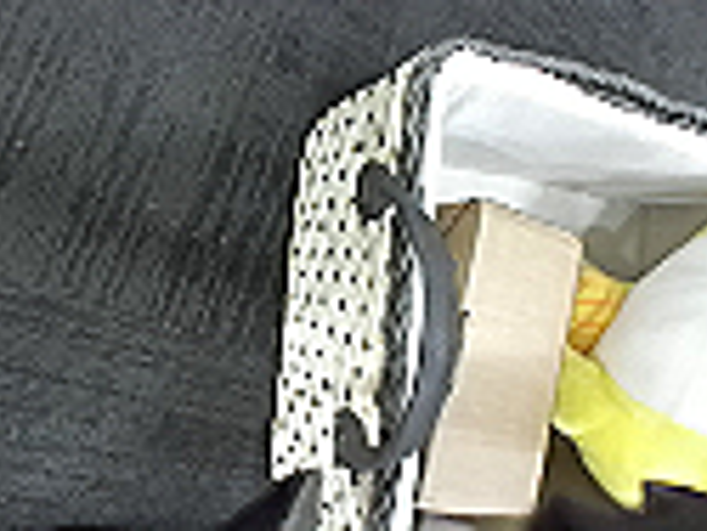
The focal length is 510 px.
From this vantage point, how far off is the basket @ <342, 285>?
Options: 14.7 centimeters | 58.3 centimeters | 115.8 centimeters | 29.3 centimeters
29.3 centimeters

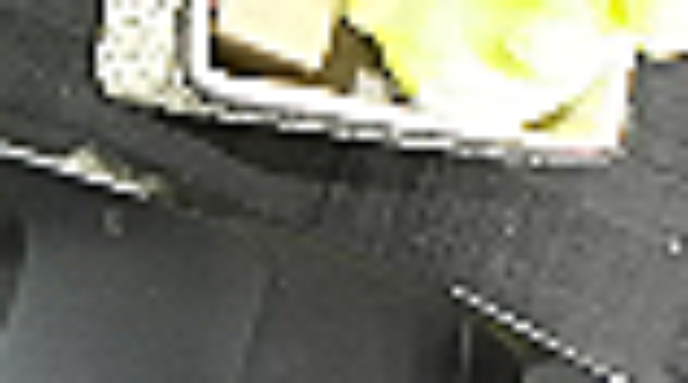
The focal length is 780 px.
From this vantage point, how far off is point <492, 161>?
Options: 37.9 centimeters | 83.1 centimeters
83.1 centimeters

